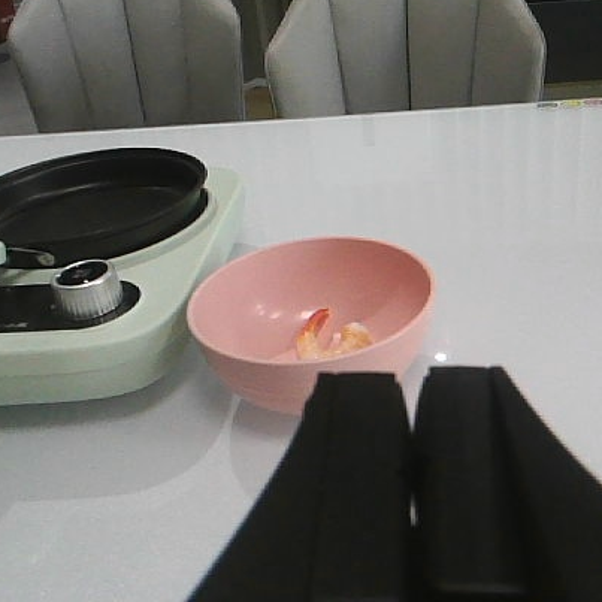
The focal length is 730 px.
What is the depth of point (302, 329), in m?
0.445
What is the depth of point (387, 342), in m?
0.347
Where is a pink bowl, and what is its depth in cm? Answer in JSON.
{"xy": [247, 311], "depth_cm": 43.2}
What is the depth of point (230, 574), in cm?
7.0
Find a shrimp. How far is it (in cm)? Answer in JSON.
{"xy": [354, 336], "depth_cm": 42.9}
